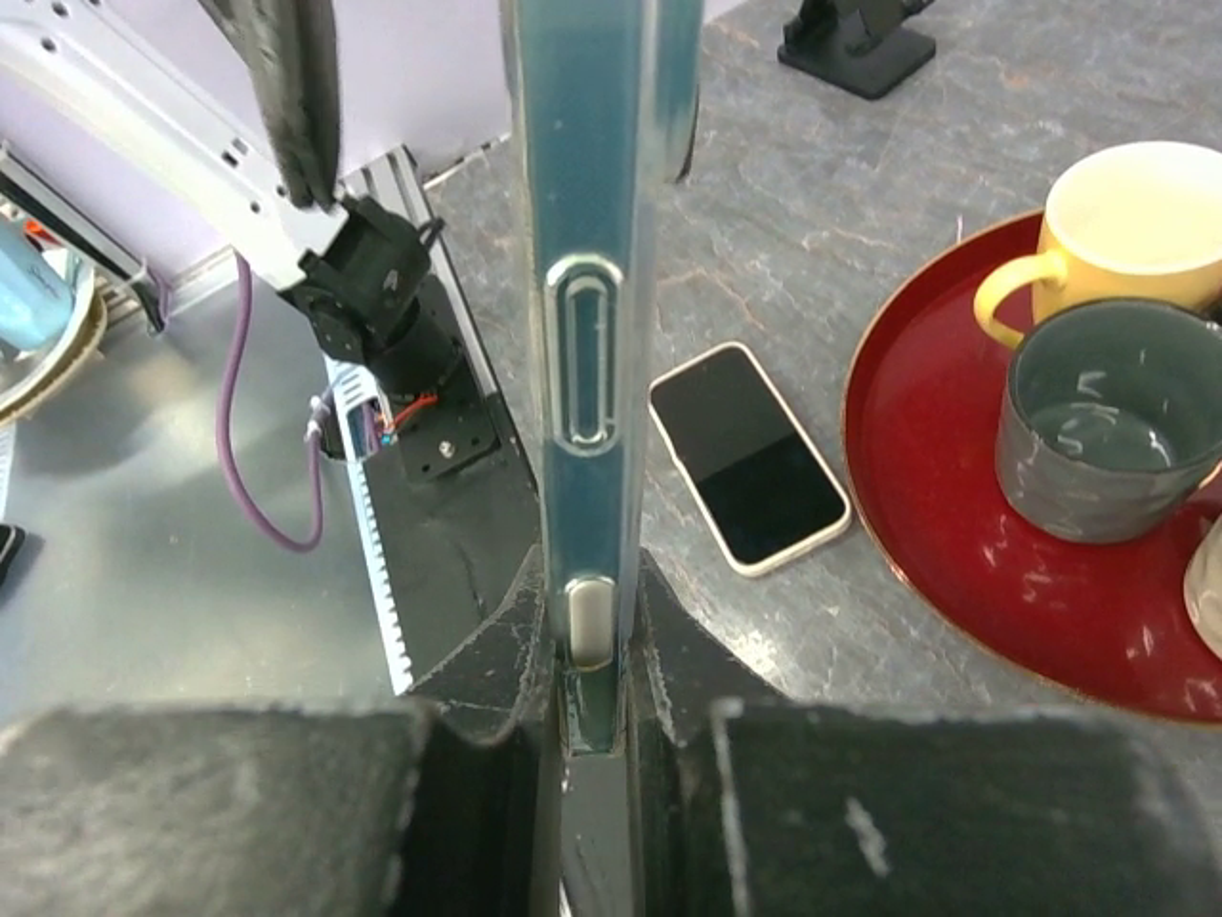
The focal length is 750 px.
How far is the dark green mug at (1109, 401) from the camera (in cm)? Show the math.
True span ≈ 11.3 cm
Edges: (1109, 300), (1109, 541)
Apparent span = 541 − 300 = 241 px
Distance = focal length × true span ÷ apparent span = 750 × 11.3 ÷ 241 = 35.2 cm
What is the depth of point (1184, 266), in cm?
31.5
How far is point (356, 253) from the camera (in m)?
0.456
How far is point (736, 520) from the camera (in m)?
0.431
